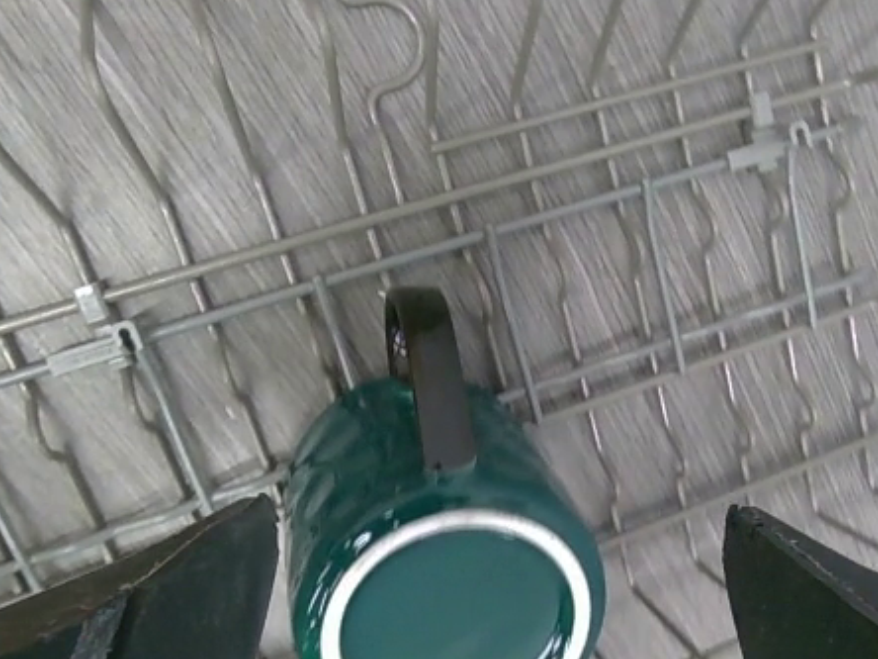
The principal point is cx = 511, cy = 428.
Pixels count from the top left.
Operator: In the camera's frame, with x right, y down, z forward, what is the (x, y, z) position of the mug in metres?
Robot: (-0.015, 0.037, 0.191)
